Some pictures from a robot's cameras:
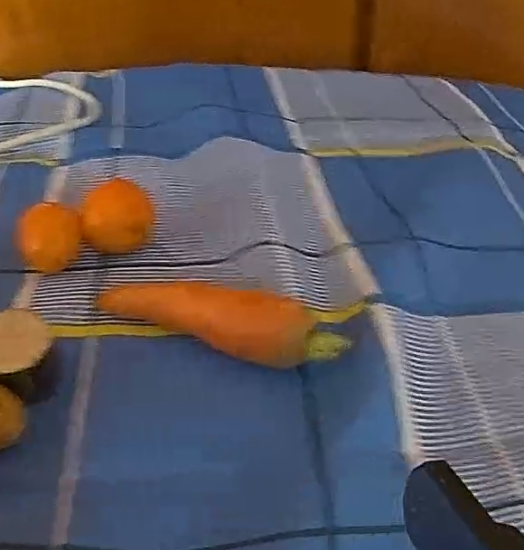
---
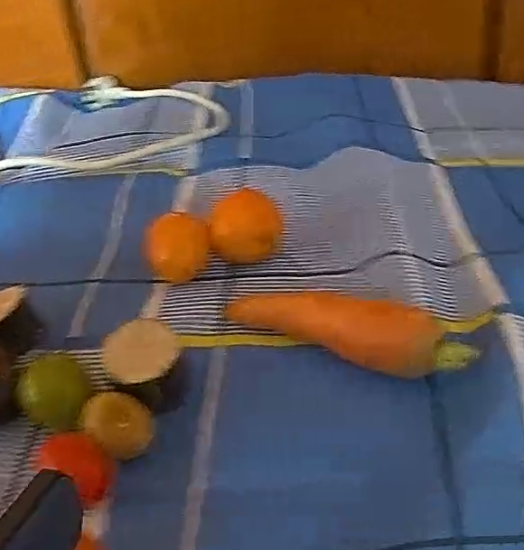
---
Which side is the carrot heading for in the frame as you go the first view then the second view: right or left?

right

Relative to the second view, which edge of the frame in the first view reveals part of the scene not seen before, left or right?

right

